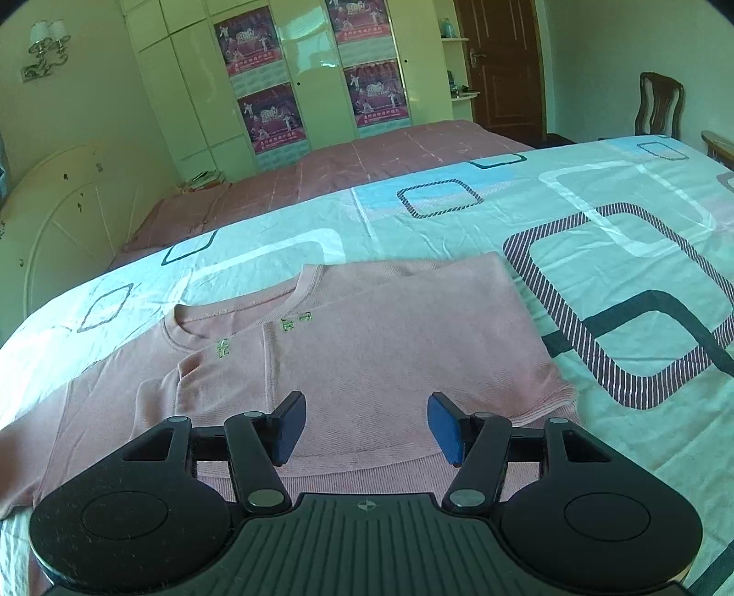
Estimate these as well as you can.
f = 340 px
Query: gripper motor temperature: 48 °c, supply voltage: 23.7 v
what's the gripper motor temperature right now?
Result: 48 °c
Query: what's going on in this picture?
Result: a black two-fingered gripper is positioned over a pink long-sleeved top, partly folded, on a bed with a patterned light blue-green sheet.
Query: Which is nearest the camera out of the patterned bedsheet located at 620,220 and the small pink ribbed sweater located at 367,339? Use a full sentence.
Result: Of the patterned bedsheet located at 620,220 and the small pink ribbed sweater located at 367,339, the shallower in depth is the small pink ribbed sweater.
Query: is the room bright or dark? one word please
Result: bright
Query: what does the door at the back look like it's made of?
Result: it looks like it's made of wood.
